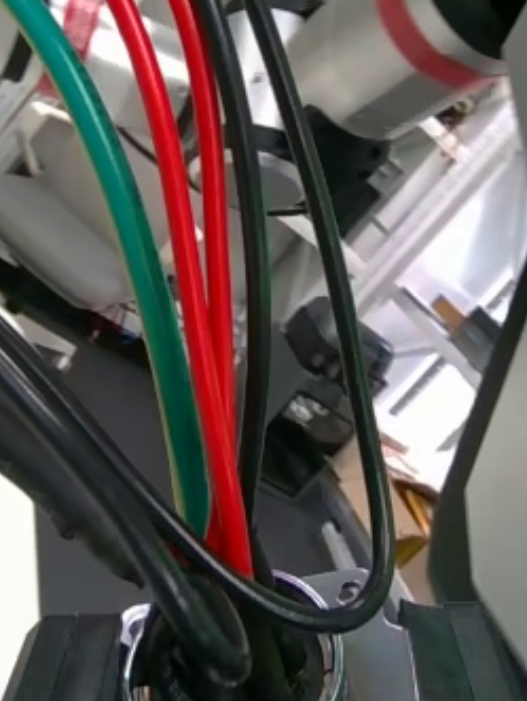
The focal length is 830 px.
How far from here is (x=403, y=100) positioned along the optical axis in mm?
396

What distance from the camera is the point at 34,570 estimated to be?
2.260ft

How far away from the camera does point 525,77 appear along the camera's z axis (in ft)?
0.714

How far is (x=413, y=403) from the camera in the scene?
3.477 metres

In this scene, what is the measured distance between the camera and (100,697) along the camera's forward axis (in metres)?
0.099
